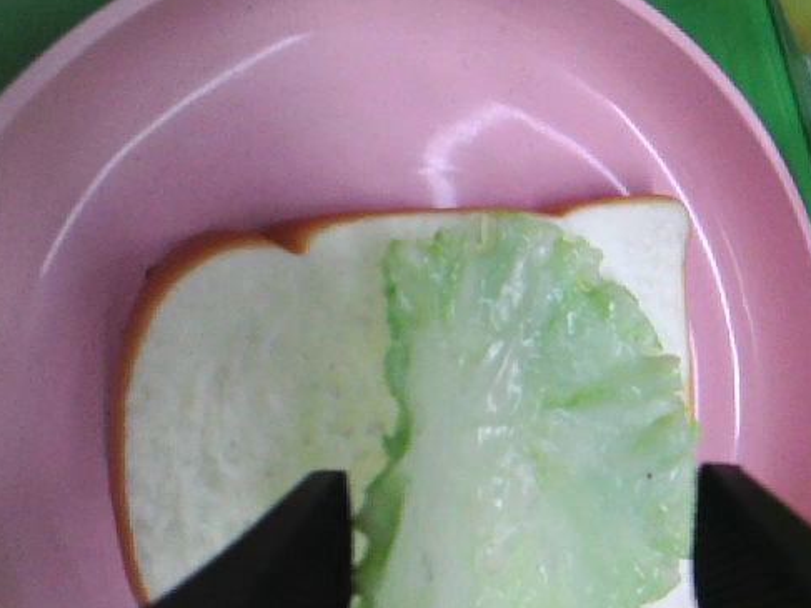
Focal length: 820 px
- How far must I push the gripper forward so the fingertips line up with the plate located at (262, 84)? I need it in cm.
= 7.3
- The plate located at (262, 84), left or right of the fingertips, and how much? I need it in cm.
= 5.1 left
